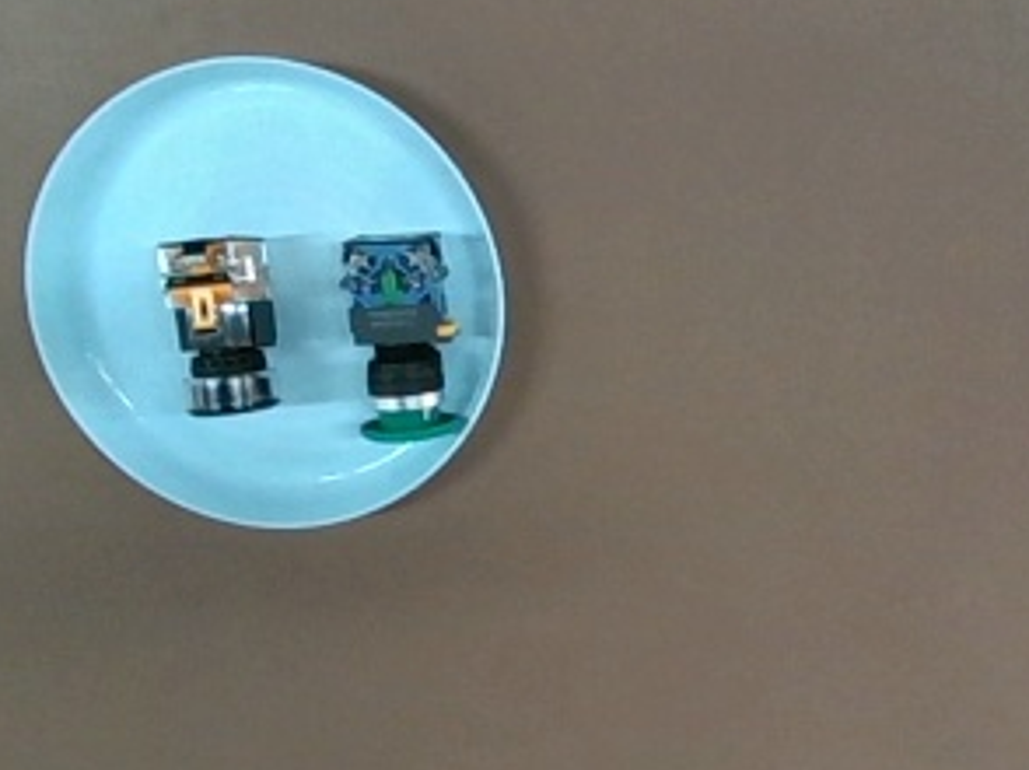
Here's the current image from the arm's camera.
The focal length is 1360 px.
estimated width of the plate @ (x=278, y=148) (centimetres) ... 18.3
